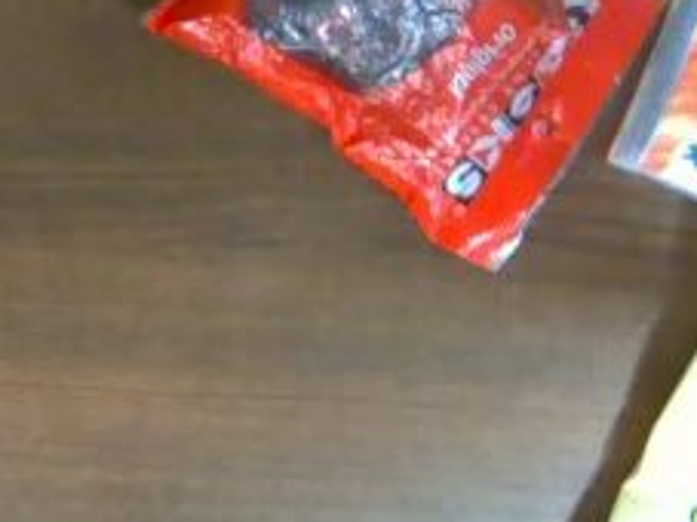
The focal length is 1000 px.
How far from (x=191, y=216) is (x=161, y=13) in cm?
8.1

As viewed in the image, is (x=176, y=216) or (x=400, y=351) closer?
(x=176, y=216)

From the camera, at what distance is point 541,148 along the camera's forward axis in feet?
1.315

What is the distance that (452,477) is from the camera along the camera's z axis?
439 mm

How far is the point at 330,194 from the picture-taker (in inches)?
16.37

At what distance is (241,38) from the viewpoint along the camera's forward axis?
37.8 cm

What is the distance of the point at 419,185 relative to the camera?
15.78 inches

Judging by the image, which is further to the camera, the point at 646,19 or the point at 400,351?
the point at 400,351

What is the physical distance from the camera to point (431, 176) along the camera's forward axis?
0.399 metres

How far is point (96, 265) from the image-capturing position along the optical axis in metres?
0.394

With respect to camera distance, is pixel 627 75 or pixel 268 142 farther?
pixel 627 75

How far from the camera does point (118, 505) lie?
0.405 metres

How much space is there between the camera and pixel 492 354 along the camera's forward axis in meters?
0.438

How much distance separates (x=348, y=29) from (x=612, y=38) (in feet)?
0.319

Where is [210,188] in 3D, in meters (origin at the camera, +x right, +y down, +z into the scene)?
(-0.057, -0.029, 0.403)

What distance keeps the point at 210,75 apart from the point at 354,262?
96mm

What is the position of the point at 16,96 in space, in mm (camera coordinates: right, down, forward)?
(-132, -66, 381)

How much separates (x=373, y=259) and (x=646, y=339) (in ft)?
0.392

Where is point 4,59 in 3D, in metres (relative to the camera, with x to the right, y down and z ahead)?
(-0.136, -0.081, 0.379)

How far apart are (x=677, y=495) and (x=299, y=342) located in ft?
0.568

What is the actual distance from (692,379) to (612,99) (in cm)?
12.1
